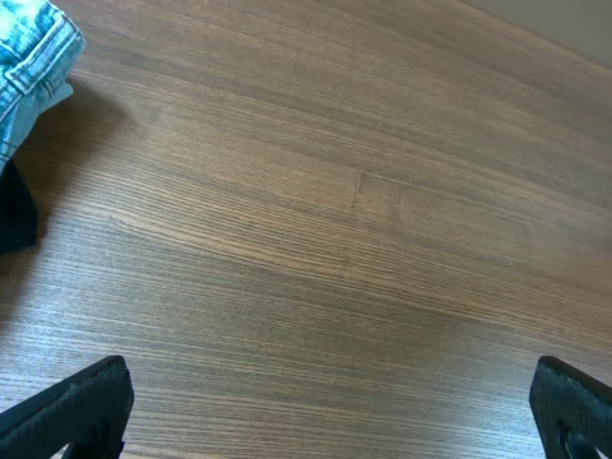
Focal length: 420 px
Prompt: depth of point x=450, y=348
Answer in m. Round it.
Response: 0.30 metres

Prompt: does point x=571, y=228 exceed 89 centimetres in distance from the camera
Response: no

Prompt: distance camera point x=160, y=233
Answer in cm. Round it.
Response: 28 centimetres

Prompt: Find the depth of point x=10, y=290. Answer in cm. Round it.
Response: 25 centimetres

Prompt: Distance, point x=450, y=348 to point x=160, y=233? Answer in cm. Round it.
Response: 22 centimetres

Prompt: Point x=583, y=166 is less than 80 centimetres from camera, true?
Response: yes

